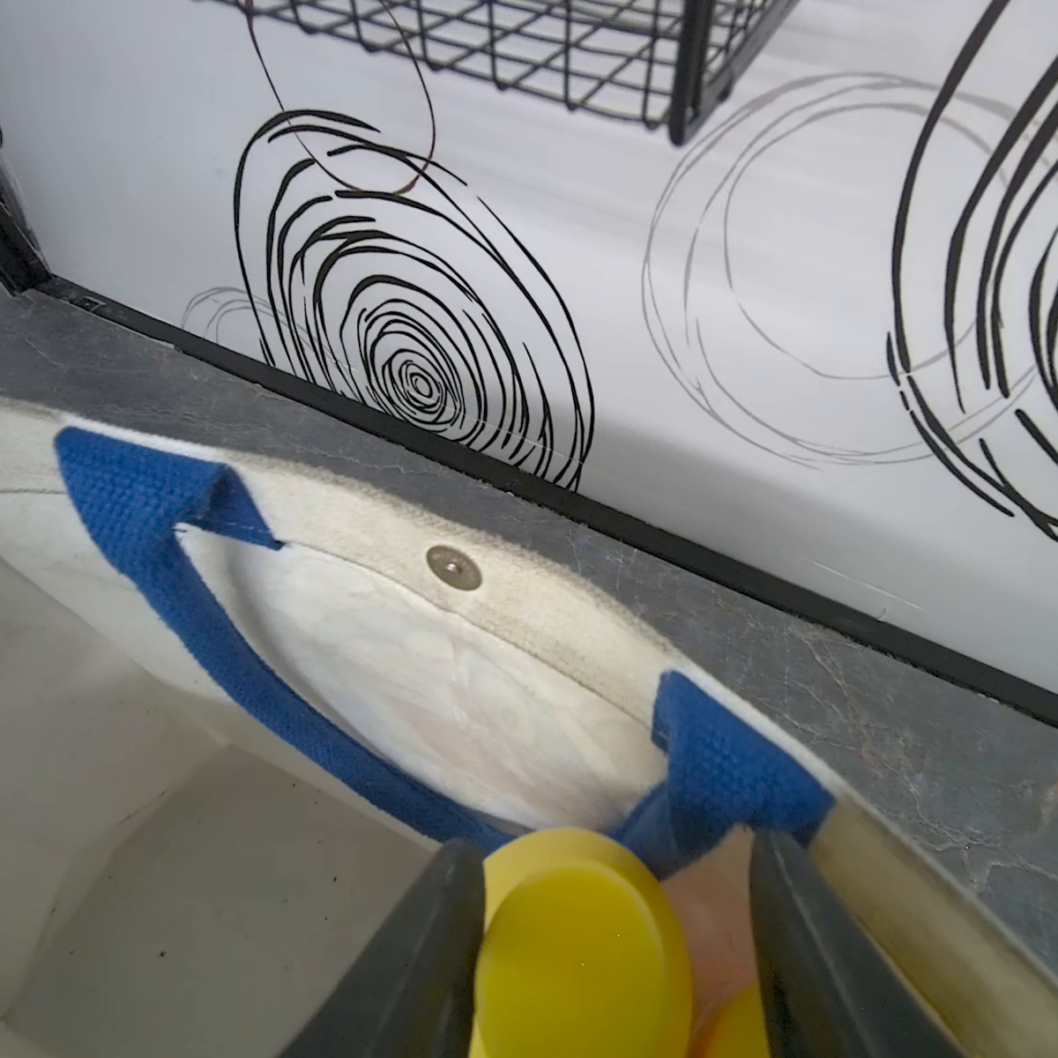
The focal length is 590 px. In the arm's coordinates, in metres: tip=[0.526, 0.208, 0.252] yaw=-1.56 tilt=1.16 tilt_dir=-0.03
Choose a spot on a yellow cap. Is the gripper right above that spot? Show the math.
Yellow cap: at (584, 975)
Where the gripper would land: (620, 864)
Offset right in the picture ≈ -0.005 m
Offset up in the picture ≈ -0.015 m
Picture right, in the arm's axes = (cos(yaw), sin(yaw)) = (cos(-1.56), sin(-1.56)) = (0.011, -1.000)
Picture up, in the arm's axes = (-sin(yaw), cos(yaw)) = (1.000, 0.011)
Move = offset right × picture right + offset up × picture up = -0.005 × (0.011, -1.000) + (-0.015) × (1.000, 0.011) = (-0.015, 0.005) m
New position = tip + move = (0.526, 0.208) + (-0.015, 0.005) = (0.511, 0.213) m
Length of the move = √((-0.015)² + 0.005²) = 0.016 m
Lined up (within 0.02 m)? 0.016 < 0.02, so yes
